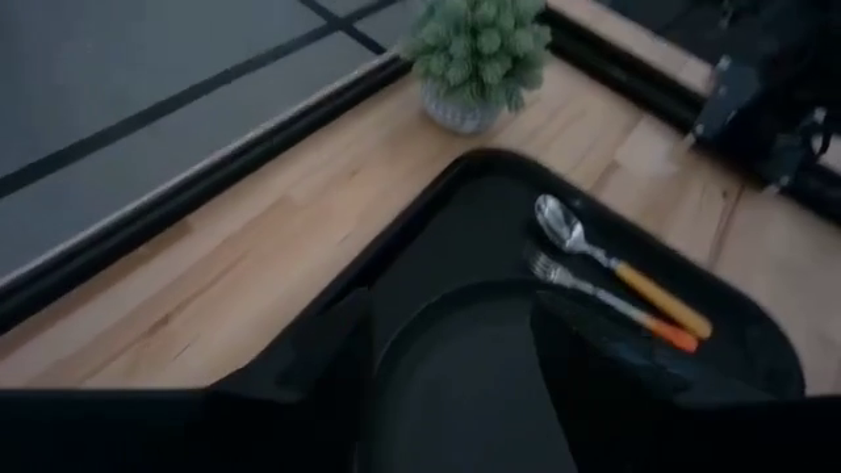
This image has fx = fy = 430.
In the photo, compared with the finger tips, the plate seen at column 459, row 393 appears lower.
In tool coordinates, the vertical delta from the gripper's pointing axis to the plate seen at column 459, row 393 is 16 cm down.
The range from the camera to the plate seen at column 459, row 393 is 32 cm.
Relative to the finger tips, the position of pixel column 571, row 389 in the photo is lower.
